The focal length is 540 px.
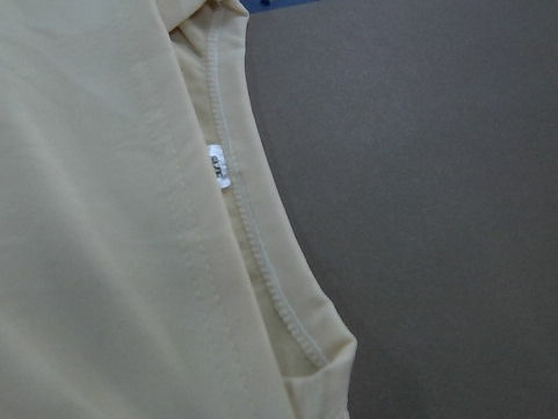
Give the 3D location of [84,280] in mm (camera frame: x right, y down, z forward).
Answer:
(-67, 24, 182)

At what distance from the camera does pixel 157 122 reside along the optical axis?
0.684 feet

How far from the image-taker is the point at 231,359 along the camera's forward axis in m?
0.170

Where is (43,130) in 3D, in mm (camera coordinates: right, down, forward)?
(-93, -31, 210)

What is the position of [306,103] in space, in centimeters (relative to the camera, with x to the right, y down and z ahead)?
(1.1, -4.3, 22.1)

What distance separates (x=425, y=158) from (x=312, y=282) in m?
0.068

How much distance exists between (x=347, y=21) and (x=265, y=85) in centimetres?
4.9

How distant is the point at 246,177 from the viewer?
20.2 cm

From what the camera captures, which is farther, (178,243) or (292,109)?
(292,109)

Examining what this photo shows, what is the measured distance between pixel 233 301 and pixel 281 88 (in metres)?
0.095

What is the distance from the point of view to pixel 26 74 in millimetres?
222

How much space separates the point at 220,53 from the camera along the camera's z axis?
23.0 centimetres

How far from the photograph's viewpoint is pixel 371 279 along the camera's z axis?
0.186m

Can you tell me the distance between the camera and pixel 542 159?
8.07 inches

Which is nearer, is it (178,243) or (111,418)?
(111,418)

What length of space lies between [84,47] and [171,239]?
0.101 m

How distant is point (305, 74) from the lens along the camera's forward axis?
227mm

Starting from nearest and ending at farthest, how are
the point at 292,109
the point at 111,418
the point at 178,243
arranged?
the point at 111,418 → the point at 178,243 → the point at 292,109

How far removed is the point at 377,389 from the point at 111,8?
7.46 inches

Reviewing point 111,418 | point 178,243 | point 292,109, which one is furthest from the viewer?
point 292,109

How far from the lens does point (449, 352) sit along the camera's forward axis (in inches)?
6.83

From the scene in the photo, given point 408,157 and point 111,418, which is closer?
point 111,418

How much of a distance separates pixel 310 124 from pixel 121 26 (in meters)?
0.092
